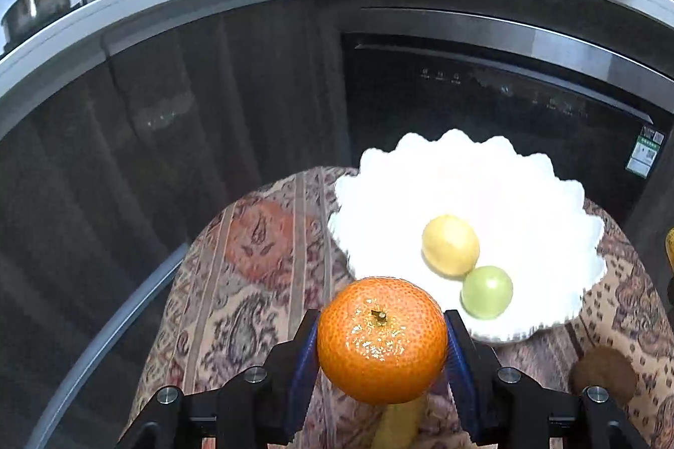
Guess how far the orange at x=383, y=331 is from the lens.
1) 3.5 inches
2) 2.2 inches
1)

Could you tell me whether the yellow fruit at x=450, y=247 would fit into a gap 1 inch wide?
1) Yes
2) No
2)

Which is further into the scene, the patterned cloth or the yellow fruit at x=450, y=247?
1) the yellow fruit
2) the patterned cloth
2)

Could you estimate how far the white scalloped bowl is from the camera?
1) 3.8 inches
2) 8.8 inches
3) 5.8 inches
4) 13.5 inches
4)

